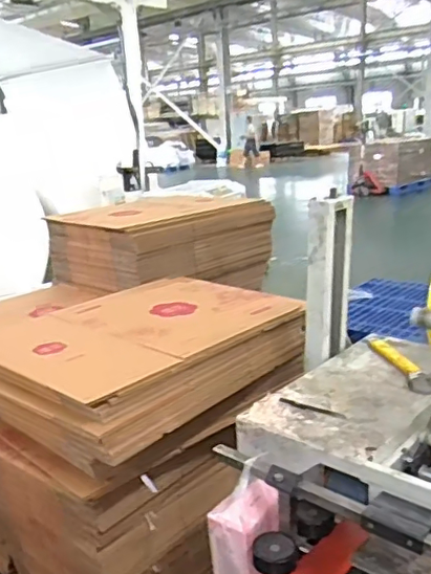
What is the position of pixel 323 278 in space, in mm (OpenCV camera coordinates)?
(227, -17, 1261)

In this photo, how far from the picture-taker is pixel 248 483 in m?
1.004

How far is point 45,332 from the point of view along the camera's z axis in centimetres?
140.5

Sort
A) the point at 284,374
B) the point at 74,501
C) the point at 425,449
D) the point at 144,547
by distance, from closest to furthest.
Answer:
the point at 425,449 → the point at 74,501 → the point at 144,547 → the point at 284,374

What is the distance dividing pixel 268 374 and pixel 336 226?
1.260 ft

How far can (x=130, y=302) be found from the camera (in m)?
1.596

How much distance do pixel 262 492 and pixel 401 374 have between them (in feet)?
1.278

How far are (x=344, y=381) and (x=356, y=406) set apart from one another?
0.121 metres

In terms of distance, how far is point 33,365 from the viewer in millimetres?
1220

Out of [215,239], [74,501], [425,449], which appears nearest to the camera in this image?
[425,449]

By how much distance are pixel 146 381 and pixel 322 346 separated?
411 mm

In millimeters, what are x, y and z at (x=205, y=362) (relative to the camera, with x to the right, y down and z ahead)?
(-22, 162, 1241)

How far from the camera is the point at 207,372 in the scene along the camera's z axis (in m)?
1.251

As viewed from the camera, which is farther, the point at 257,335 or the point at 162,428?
the point at 257,335

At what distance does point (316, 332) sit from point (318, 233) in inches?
8.68

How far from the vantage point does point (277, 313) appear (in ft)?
4.628

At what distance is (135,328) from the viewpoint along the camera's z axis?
1.380 m

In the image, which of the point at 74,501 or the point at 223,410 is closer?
the point at 74,501

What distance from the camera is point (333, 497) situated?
2.978ft

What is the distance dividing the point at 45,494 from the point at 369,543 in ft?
2.357

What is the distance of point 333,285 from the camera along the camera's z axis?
4.215 feet

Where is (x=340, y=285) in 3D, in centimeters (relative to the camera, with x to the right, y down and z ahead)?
(26.8, -0.2, 128.8)

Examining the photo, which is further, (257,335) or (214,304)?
(214,304)
